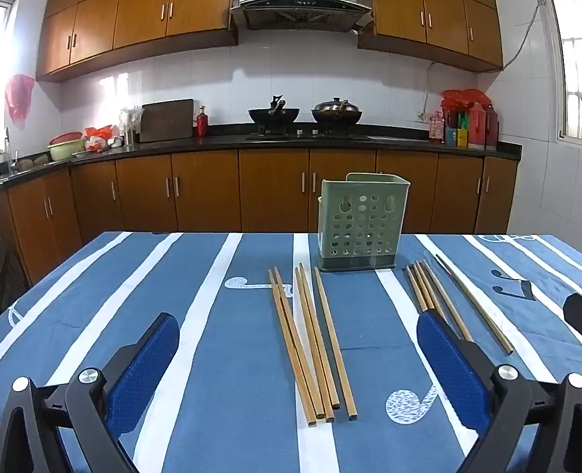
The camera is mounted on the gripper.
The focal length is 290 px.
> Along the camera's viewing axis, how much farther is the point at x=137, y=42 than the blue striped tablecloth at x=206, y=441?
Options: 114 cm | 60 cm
114 cm
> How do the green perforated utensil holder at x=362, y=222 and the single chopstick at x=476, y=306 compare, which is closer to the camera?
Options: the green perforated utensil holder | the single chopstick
the single chopstick
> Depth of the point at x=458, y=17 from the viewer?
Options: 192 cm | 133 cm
133 cm
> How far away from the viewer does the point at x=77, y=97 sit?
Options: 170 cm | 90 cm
170 cm
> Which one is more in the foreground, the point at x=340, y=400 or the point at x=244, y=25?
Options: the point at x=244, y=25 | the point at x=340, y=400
the point at x=340, y=400
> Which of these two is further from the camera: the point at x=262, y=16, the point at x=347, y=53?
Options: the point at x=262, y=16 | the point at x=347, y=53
the point at x=347, y=53
